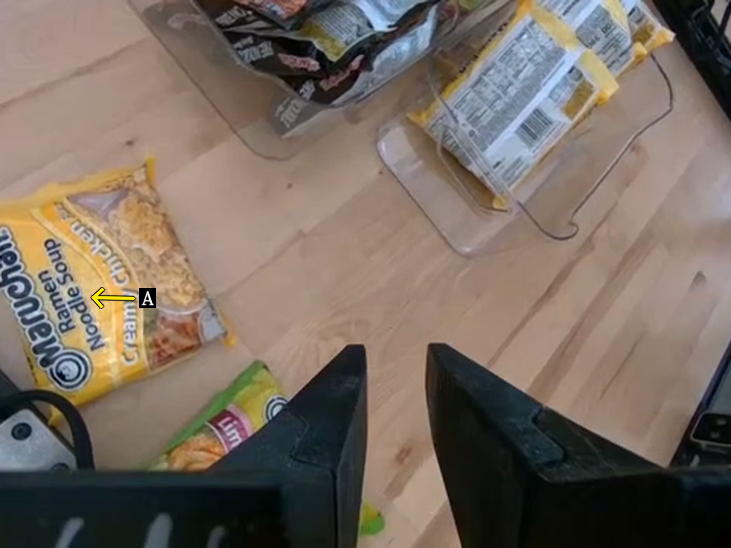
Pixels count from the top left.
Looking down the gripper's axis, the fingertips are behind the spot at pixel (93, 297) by 17 cm.
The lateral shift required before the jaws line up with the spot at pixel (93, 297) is 16 cm left.
